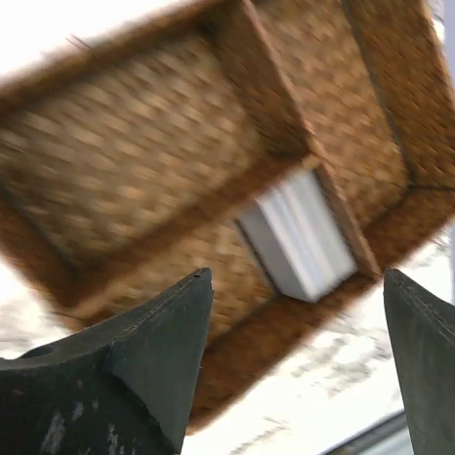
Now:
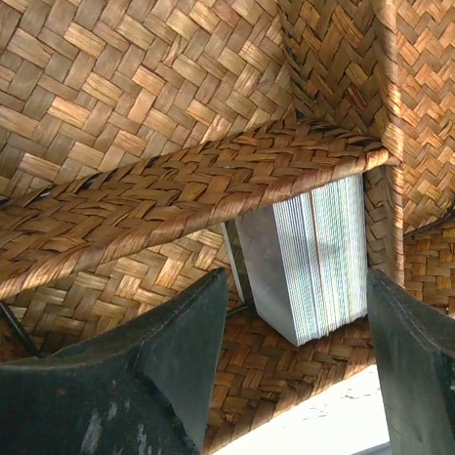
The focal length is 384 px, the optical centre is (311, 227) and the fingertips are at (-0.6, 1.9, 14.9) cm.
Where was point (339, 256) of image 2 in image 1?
[317, 231]
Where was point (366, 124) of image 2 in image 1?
[303, 143]
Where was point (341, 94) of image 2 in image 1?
[286, 132]
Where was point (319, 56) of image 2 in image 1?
[267, 114]
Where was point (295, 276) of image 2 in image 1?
[294, 255]
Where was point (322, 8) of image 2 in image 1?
[259, 87]
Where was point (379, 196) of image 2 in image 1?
[326, 184]
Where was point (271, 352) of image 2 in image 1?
[296, 312]
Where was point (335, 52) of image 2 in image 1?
[273, 109]
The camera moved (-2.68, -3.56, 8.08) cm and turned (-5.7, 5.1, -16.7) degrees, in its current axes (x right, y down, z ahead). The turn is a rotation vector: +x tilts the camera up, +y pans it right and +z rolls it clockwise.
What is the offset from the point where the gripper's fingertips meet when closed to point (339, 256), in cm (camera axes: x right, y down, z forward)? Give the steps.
Match in image 1: (317, 231)
Lens distortion: small
Corrected for the turn = (317, 231) rotated by (5.7, -5.1, 16.7) degrees = (287, 190)
Disparity in y = 190 − 256 = -66 px
Pixels from centre = 190 − 227 = -37 px
Depth = (focal length × move down − pixels from centre × move ahead) ÷ disparity = (384 × (-3.56) − (-37) × 8.08) ÷ (-66) = (-1367.04 − (-298.96)) ÷ (-66) = -1068.08 ÷ (-66) = 16.2 cm
Right of the camera = (x − centre x) × depth ÷ focal length = (339 − 311) × 16.2 ÷ 384 = 1.2 cm
Down from the camera = (y − centre y) × depth ÷ focal length = (256 − 227) × 16.2 ÷ 384 = 1.2 cm
Offset = (right, down, depth) − fingertips = (1.2, 1.2, 16.2) − (-0.6, 1.9, 14.9) = (1.8, -0.7, 1.3) cm
Between the fingers? maybe
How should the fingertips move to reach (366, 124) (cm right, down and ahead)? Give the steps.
Match in image 1: (303, 143)
Lens distortion: small
Corrected for the turn = (303, 143) rotated by (5.7, -5.1, 16.7) degrees = (299, 98)
Disparity in x = 299 − 366 = -67 px
Pixels from centre = 299 − 311 = -12 px
Depth = (focal length × move right − pixels from centre × move ahead) ÷ disparity = (384 × (-2.68) − (-12) × 8.08) ÷ (-67) = (-1029.12 − (-96.96)) ÷ (-67) = -932.16 ÷ (-67) = 13.9 cm
Right of the camera = (x − centre x) × depth ÷ focal length = (366 − 311) × 13.9 ÷ 384 = 2.0 cm
Down from the camera = (y − centre y) × depth ÷ focal length = (124 − 227) × 13.9 ÷ 384 = -3.7 cm
Offset = (right, down, depth) − fingertips = (2.0, -3.7, 13.9) − (-0.6, 1.9, 14.9) = (2.6, -5.6, -1.0) cm
Between the fingers? no
